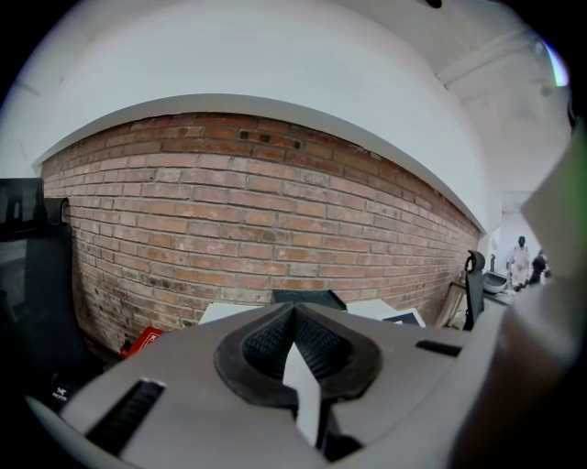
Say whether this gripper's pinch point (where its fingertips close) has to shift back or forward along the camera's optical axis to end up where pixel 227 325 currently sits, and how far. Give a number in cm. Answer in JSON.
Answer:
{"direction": "back", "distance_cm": 4.4}

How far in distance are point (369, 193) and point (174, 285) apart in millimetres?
885

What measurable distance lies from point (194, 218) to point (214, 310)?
1.088 feet

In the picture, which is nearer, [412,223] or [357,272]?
[357,272]

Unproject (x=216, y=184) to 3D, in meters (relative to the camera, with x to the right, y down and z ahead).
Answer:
(-0.263, -0.170, 0.424)

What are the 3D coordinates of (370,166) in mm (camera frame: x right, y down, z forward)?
(342, -305, 538)

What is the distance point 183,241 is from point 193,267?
0.338 feet

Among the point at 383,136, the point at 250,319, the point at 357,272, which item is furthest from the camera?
the point at 357,272

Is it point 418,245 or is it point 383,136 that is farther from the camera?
point 418,245

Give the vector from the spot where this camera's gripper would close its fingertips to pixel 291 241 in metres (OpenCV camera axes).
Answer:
(-0.017, -0.027, 0.388)

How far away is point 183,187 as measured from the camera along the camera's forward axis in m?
0.398

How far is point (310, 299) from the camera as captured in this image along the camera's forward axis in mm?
481

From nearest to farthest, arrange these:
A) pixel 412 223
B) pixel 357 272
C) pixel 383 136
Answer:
pixel 383 136 < pixel 357 272 < pixel 412 223

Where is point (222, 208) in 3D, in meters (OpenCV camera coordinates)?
(-0.242, -0.088, 0.436)

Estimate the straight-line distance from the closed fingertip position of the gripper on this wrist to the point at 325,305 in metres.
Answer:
0.405

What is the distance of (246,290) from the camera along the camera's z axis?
18.95 inches

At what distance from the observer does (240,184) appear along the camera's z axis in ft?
1.448

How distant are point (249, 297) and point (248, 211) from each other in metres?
0.321

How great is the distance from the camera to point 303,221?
500mm

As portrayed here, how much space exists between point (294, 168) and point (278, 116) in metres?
0.188

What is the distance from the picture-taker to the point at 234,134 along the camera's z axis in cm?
41.2

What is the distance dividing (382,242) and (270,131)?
67.6 centimetres

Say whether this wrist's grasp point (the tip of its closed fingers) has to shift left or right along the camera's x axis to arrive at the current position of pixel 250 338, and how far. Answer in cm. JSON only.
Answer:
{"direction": "left", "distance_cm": 3.0}

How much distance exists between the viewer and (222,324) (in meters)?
0.066

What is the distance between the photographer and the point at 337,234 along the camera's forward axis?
21.13 inches

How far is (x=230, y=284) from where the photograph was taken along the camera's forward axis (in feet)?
1.531

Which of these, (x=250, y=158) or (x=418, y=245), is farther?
(x=418, y=245)
